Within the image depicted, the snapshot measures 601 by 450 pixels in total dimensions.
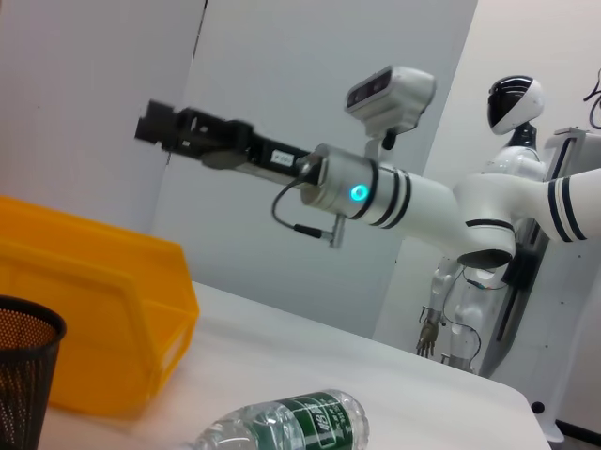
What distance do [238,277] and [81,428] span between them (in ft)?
1.65

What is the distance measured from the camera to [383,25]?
84.7 centimetres

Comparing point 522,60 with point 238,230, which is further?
point 522,60

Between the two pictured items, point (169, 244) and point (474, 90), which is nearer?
point (169, 244)

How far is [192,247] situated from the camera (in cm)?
91.4

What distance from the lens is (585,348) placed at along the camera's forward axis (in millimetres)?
2638

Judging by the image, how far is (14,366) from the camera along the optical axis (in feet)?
0.99

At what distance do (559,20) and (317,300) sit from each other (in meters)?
2.10

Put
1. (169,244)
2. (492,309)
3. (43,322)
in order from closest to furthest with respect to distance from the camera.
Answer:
(43,322)
(169,244)
(492,309)

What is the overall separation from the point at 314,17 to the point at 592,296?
59.81 inches

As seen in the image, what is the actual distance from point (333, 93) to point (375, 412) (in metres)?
0.48

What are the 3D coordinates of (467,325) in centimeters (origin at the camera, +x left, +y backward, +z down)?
(-57.2, -190.3, 32.6)

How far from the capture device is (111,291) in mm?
413

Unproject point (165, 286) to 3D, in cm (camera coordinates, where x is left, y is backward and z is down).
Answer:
(12.2, -54.6, 5.6)

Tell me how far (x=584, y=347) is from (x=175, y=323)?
2582 millimetres

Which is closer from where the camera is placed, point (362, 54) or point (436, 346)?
point (362, 54)

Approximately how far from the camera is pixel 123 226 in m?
0.82

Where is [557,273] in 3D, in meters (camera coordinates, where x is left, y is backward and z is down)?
(-0.862, -1.892, 0.151)

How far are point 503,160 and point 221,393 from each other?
160.5cm

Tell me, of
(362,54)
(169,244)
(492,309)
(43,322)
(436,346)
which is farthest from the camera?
(436,346)

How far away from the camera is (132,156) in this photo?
78.5cm

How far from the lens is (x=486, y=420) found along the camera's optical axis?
0.65m

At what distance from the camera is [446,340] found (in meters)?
2.00
